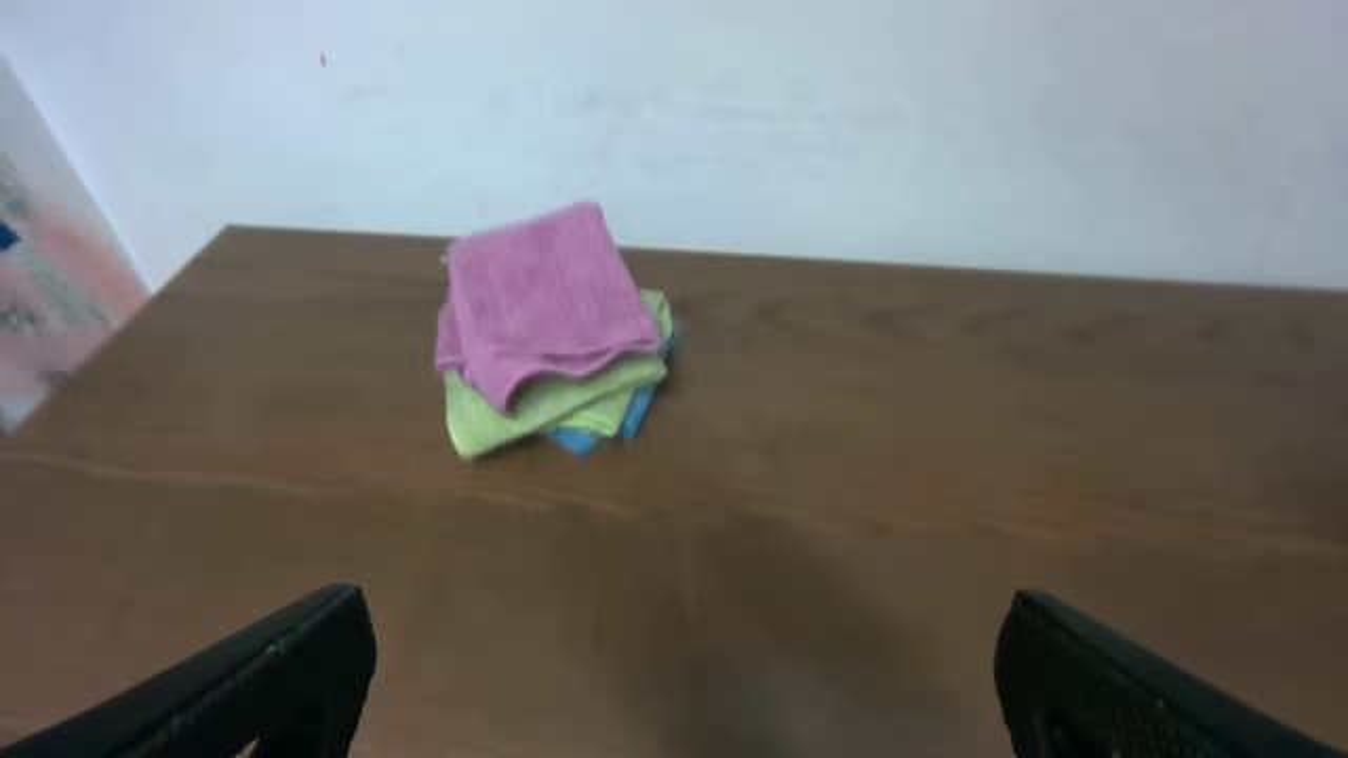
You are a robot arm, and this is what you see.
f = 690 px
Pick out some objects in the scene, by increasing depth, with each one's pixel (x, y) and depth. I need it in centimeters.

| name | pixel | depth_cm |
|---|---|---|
| green cloth | [474, 428] | 50.2 |
| pink cloth | [552, 293] | 51.2 |
| green cloth | [605, 415] | 52.8 |
| blue cloth | [582, 443] | 53.8 |

